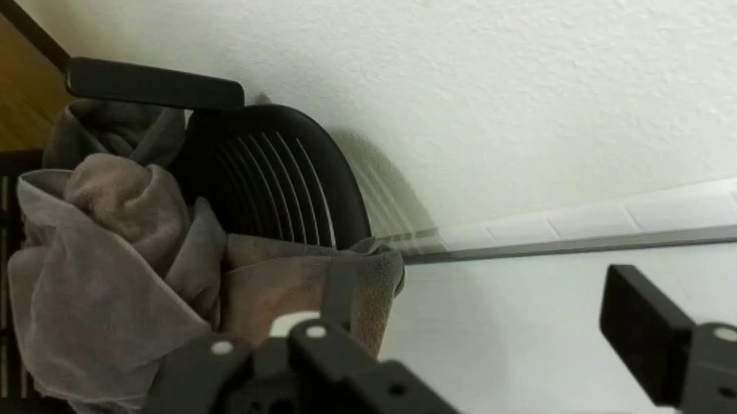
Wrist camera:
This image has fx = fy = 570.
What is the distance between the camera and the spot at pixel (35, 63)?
Estimated at 140.1 cm.
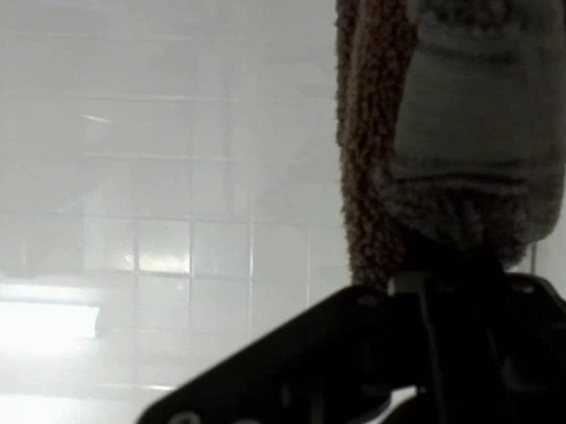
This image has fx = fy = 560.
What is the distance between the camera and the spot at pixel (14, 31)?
Estimated at 78.8 cm.
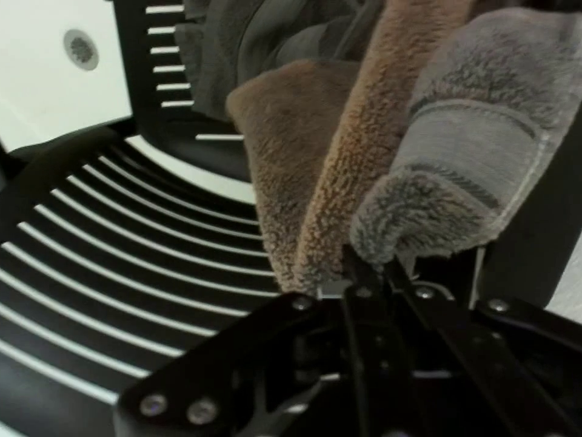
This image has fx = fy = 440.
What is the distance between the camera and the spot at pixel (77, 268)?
Estimated at 42.5 cm.
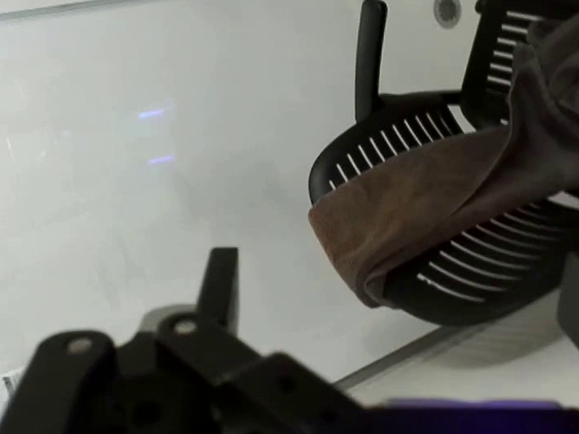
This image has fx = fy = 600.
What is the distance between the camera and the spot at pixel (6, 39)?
Estimated at 112.5 cm.
